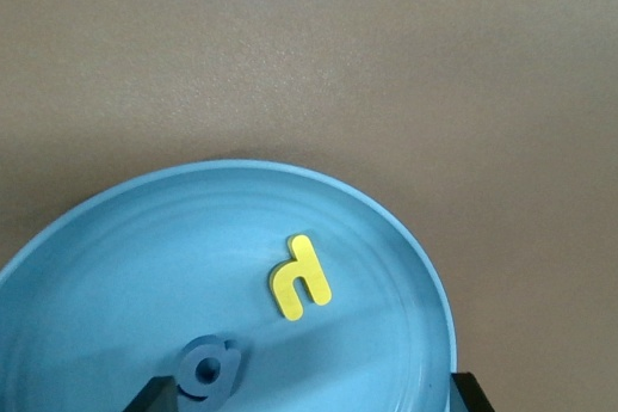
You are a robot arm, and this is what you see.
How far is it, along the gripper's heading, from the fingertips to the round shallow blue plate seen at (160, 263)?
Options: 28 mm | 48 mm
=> 28 mm
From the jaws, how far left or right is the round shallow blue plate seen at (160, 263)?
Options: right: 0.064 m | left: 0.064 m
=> left: 0.064 m
